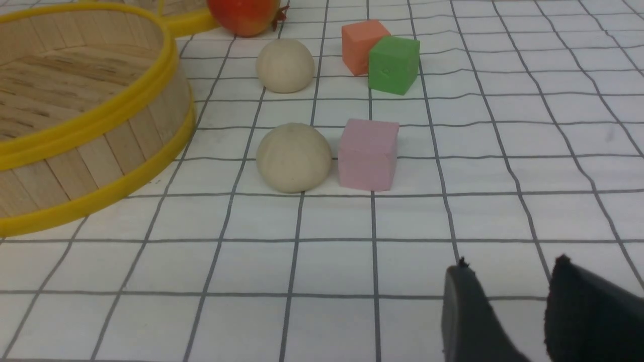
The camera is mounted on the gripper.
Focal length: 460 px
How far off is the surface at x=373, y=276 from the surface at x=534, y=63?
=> 29.0 cm
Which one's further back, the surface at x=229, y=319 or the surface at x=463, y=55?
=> the surface at x=463, y=55
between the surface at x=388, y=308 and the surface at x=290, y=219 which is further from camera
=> the surface at x=290, y=219
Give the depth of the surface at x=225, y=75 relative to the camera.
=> 45.6 cm
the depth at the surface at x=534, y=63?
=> 43.5 cm
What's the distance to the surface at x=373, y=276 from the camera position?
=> 27.2 cm
